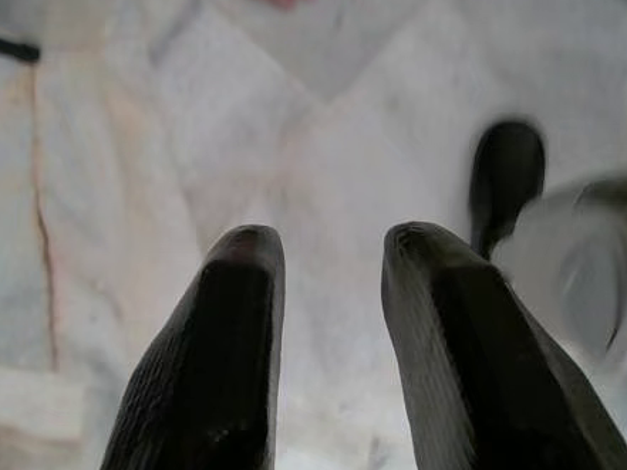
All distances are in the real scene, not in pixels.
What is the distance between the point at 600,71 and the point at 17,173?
2.193 feet

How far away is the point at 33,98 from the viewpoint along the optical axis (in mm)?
666

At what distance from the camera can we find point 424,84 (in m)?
0.606

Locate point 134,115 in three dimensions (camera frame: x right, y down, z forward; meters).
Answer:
(-0.207, -0.138, 0.648)

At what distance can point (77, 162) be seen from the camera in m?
0.665

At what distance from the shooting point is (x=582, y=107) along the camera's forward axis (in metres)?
0.595

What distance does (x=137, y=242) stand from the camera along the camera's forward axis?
0.661 meters

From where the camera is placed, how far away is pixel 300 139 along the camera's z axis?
0.623 meters

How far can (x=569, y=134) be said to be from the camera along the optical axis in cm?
59.9

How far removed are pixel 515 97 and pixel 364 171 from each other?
0.175m

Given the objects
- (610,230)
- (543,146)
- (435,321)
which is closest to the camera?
(435,321)

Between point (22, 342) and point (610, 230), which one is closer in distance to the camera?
point (610, 230)

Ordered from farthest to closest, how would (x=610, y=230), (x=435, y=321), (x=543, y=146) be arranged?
(x=543, y=146), (x=610, y=230), (x=435, y=321)

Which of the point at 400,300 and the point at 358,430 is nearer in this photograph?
the point at 400,300

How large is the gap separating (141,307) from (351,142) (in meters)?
0.310

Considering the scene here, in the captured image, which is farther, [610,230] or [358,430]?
[358,430]

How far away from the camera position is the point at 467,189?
2.021 feet

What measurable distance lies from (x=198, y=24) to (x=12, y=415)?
529 millimetres

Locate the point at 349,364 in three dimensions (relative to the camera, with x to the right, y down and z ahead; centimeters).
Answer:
(3.9, 14.3, 65.0)

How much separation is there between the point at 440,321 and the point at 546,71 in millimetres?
600

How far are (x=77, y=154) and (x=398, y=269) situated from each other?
65.3cm

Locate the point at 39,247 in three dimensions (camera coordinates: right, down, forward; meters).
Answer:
(-0.333, 0.016, 0.684)

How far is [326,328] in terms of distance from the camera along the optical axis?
646mm
